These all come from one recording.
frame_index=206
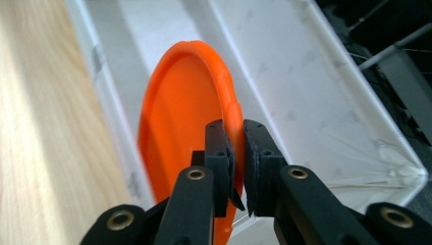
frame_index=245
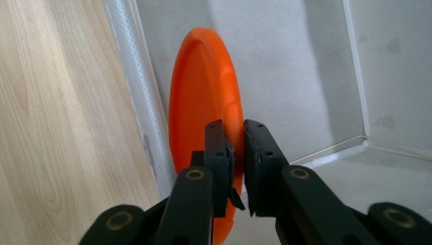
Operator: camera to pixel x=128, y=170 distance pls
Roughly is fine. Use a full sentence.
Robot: Relative to the camera, pixel x=128, y=170 sits at a depth of 266 mm.
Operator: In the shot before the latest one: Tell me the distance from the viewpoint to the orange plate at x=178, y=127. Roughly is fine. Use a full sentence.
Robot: Looking through the camera, the orange plate at x=178, y=127 is about 209 mm away.
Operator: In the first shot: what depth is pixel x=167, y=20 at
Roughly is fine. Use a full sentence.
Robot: The range from the camera to pixel x=167, y=20 is 427 mm.
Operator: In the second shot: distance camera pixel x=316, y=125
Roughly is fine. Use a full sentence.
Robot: Seen from the camera, pixel x=316, y=125 lies at a depth of 304 mm.
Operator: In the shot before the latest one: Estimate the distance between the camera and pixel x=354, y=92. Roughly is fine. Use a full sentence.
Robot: Seen from the camera, pixel x=354, y=92 lies at a depth of 284 mm.
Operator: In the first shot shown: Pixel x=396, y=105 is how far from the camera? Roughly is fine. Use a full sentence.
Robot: The estimated depth of pixel x=396, y=105 from the camera is 1741 mm.
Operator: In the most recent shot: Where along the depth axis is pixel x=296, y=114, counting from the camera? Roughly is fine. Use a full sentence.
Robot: The z-distance from the camera to pixel x=296, y=114 is 298 mm.
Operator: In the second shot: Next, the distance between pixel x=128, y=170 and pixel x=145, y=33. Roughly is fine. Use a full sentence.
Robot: The Euclidean distance from pixel x=128, y=170 to pixel x=145, y=33 measures 163 mm.
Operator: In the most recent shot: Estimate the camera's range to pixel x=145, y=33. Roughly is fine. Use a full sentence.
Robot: The camera's distance to pixel x=145, y=33 comes out to 257 mm.
